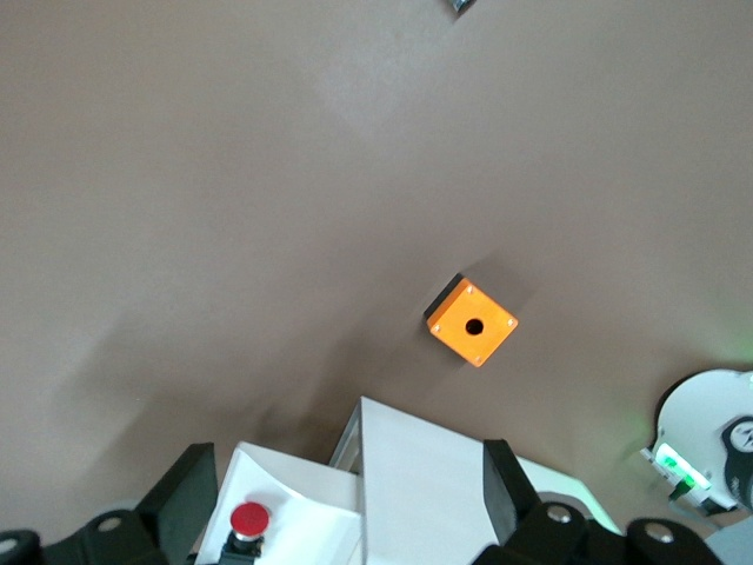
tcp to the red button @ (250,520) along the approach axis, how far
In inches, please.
10.3 inches

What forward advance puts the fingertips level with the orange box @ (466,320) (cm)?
36.3 centimeters

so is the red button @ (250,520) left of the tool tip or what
yes

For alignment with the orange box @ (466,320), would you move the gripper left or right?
right

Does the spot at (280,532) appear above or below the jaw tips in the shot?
below

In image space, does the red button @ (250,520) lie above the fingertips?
no

